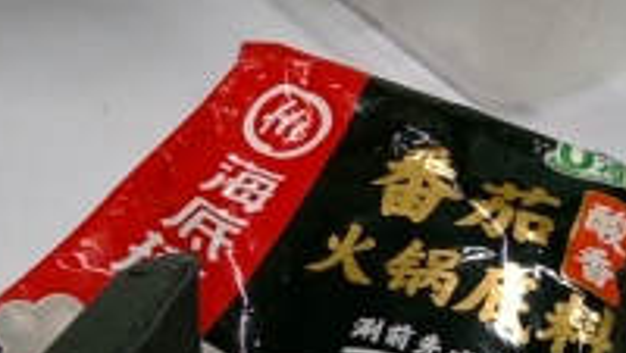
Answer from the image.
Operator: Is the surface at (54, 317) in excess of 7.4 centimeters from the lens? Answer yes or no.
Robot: Yes
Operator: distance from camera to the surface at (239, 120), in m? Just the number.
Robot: 0.209
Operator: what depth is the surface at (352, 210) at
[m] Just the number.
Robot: 0.179
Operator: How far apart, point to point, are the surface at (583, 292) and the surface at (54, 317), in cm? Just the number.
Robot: 12.1
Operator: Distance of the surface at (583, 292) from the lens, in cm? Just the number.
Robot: 15.7
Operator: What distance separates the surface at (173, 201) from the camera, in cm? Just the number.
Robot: 18.1
